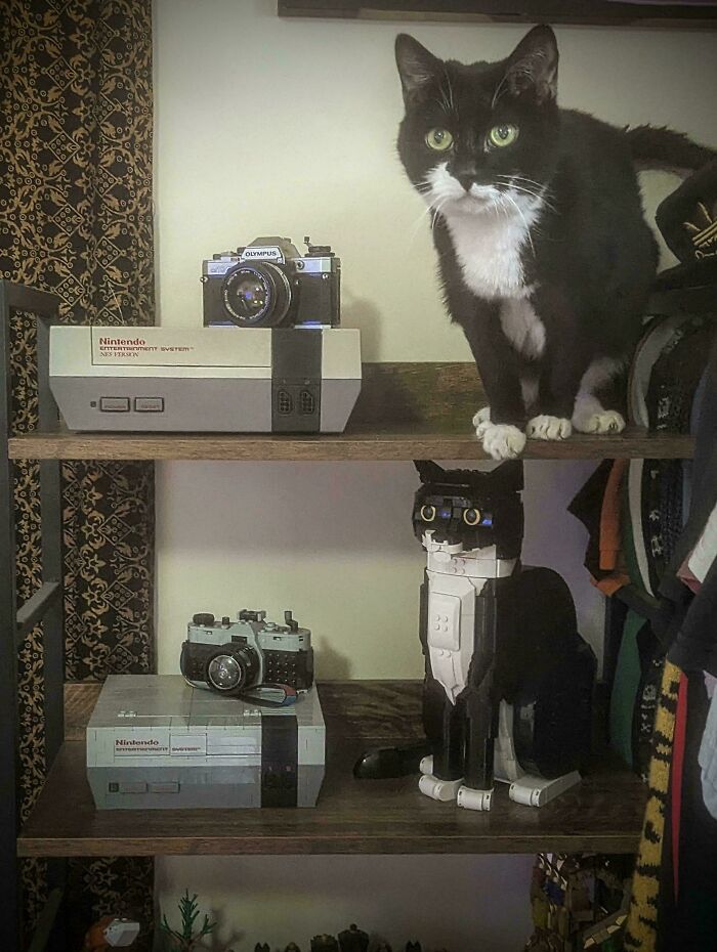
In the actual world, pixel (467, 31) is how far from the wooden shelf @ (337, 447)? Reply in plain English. Around 0.50 metres, point to point.
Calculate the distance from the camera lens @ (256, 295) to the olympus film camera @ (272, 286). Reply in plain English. Estimated: 0.02 metres.
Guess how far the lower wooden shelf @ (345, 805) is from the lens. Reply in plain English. About 1.31 metres.
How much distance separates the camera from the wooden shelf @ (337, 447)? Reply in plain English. Close to 1.22 metres.
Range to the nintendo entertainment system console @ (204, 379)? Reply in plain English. Its depth is about 1.23 metres.
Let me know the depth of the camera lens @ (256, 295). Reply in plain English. Maybe 1.27 metres.
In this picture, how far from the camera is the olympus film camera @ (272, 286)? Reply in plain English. Around 1.26 metres.
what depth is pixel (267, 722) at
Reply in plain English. I'd say 1.30 metres.
